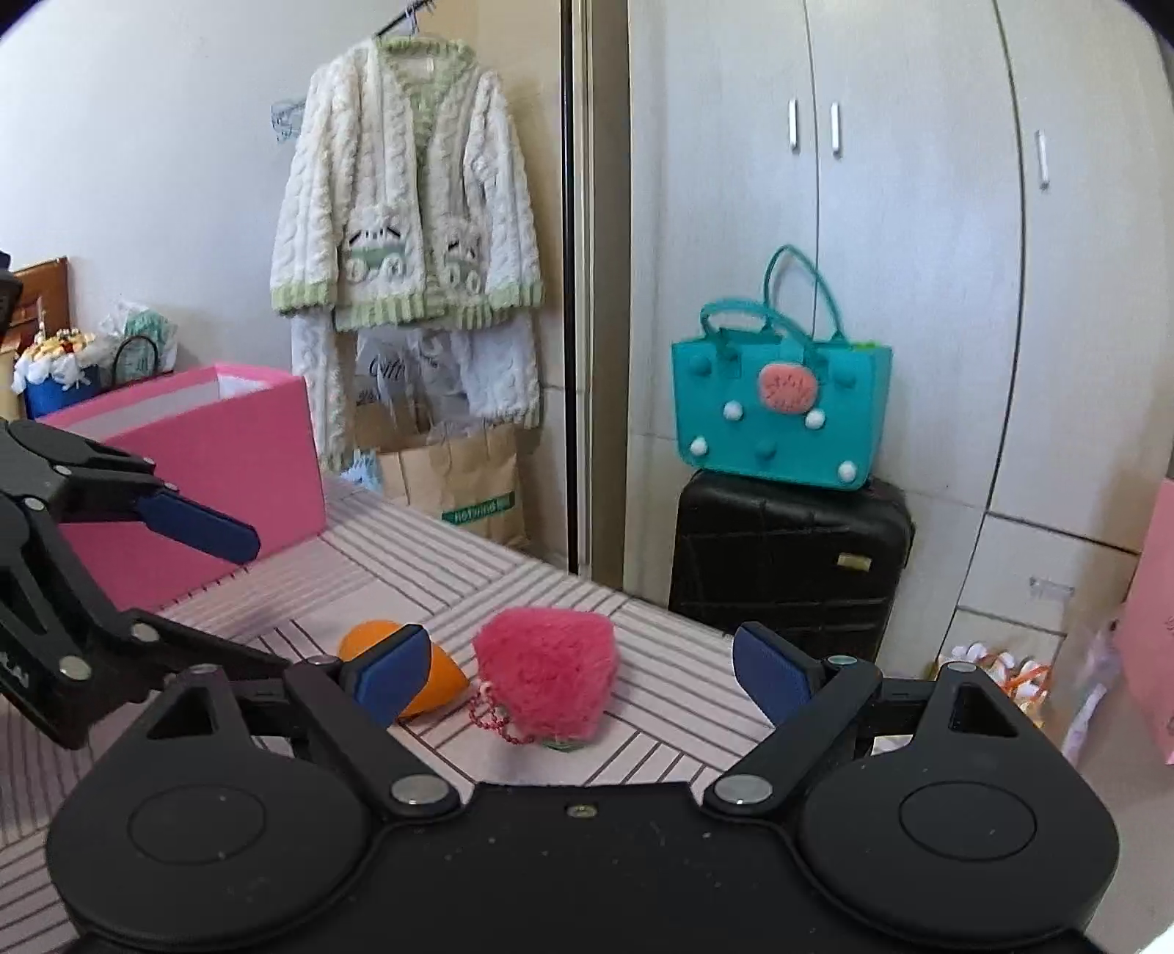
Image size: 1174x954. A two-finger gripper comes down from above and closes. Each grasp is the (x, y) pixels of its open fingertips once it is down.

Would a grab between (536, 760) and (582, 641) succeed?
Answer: Yes

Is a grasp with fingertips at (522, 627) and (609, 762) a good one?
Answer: Yes

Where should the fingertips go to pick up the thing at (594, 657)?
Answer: [[464, 653], [627, 723]]

